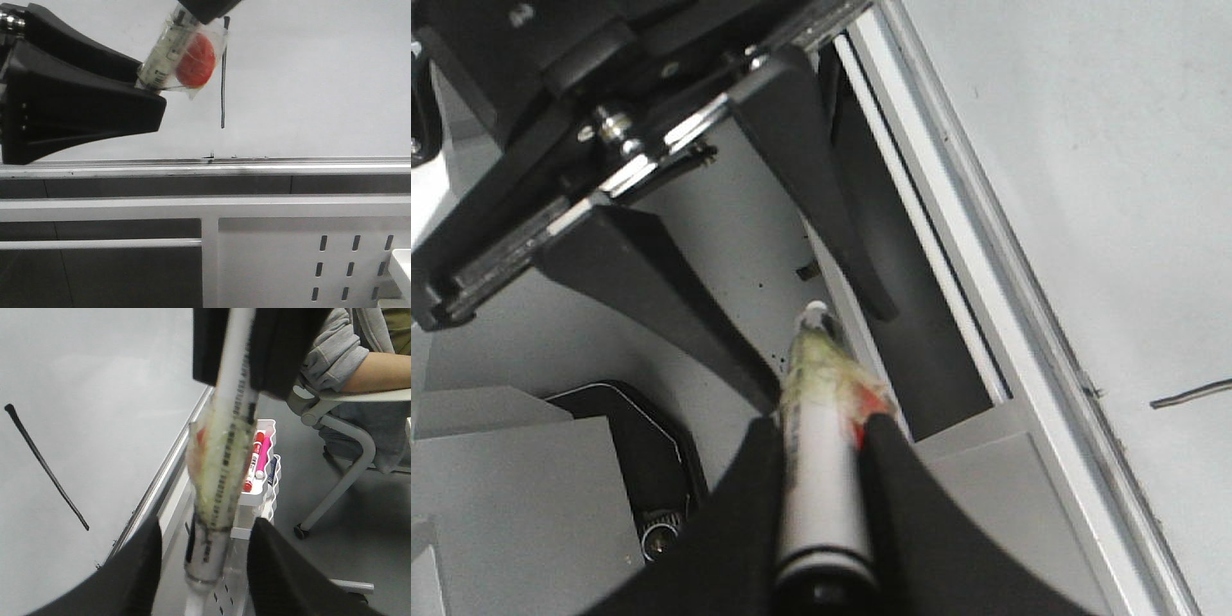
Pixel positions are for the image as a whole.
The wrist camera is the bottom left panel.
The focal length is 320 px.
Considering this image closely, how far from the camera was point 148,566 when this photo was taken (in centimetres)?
8.9

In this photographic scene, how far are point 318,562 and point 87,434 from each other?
42.40 inches

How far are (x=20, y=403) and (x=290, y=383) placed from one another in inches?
6.43

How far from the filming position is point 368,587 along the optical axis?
96.4 centimetres

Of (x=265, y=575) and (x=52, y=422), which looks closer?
(x=265, y=575)

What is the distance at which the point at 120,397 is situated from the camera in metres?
0.282

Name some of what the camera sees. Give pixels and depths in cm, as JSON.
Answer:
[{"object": "chair", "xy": [360, 440], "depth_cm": 87.1}]

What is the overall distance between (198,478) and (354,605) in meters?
0.058

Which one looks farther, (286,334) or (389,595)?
(389,595)

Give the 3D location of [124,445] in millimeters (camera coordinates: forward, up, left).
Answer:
(283, 3, 72)

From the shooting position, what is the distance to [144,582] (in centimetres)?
8.6

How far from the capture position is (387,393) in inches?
27.60

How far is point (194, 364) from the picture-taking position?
0.113 metres

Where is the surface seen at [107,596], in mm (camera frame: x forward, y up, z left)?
(66, -30, 20)

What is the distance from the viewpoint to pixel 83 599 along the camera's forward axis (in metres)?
0.065

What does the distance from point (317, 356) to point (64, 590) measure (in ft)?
2.135

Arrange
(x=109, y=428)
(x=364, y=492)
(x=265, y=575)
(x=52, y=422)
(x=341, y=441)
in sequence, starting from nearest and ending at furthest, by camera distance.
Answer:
1. (x=265, y=575)
2. (x=52, y=422)
3. (x=109, y=428)
4. (x=341, y=441)
5. (x=364, y=492)

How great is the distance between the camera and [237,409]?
9.9 cm
